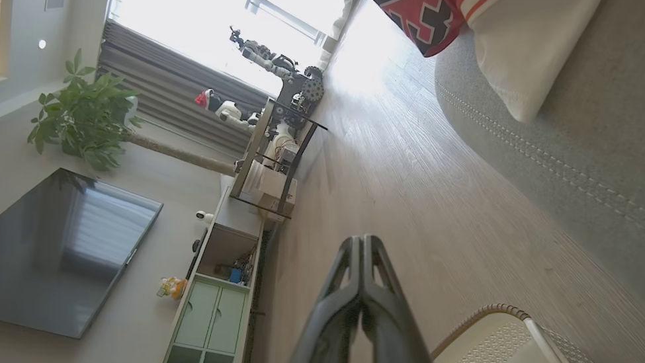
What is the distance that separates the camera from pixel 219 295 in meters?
1.967

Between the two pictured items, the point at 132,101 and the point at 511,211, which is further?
the point at 132,101

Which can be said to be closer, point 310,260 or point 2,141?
point 310,260

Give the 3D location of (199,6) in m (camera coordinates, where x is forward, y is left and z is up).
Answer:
(3.750, 1.314, 1.880)

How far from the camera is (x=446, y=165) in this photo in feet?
2.952

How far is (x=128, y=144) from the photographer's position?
343.5 centimetres

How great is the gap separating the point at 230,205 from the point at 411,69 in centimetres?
176.9

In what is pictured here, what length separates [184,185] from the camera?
10.732 feet

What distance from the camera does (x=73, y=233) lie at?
231.2cm

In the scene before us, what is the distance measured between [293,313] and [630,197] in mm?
1709

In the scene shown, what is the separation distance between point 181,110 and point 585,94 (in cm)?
426.3

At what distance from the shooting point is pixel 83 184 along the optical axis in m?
2.725

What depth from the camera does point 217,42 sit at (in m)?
3.885

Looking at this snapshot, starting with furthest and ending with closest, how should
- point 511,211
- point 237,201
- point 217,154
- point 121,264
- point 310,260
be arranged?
point 217,154 → point 237,201 → point 121,264 → point 310,260 → point 511,211

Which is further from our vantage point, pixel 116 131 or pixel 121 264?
pixel 116 131

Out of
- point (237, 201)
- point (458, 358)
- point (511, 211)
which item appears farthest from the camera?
point (237, 201)

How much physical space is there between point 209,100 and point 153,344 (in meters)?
2.334

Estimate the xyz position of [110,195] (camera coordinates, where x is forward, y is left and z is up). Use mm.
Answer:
(2739, 1644, -112)

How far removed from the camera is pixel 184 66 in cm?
386.5

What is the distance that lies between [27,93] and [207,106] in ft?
5.641

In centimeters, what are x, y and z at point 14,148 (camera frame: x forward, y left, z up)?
(298.6, 257.4, 27.6)

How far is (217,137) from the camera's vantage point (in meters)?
4.118

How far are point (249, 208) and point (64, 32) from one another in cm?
290.6
